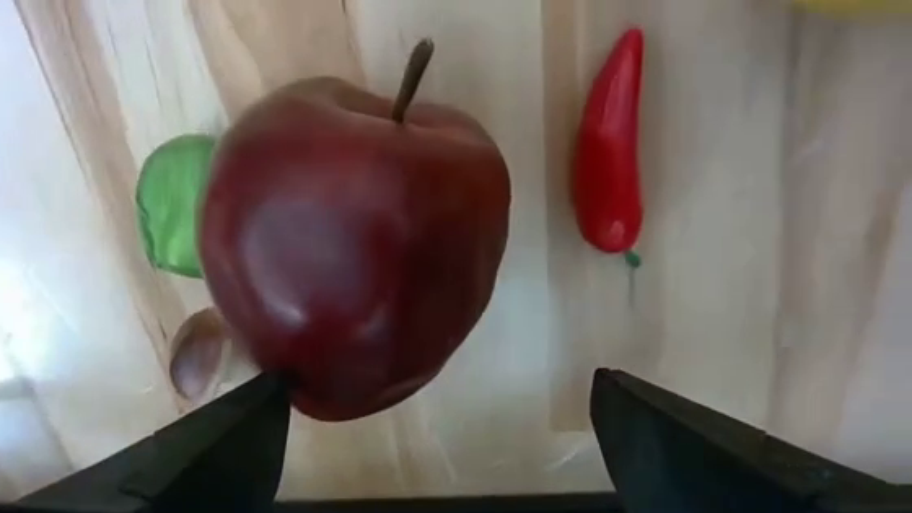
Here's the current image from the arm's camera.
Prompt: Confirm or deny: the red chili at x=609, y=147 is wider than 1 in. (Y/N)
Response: N

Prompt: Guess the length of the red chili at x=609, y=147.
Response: It's about 4.8 cm long.

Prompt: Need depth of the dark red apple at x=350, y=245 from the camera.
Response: Estimated at 9.0 cm.

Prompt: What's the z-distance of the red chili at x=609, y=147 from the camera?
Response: About 12.6 cm.

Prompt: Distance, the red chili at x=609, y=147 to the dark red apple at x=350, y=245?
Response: I get 7.4 cm.

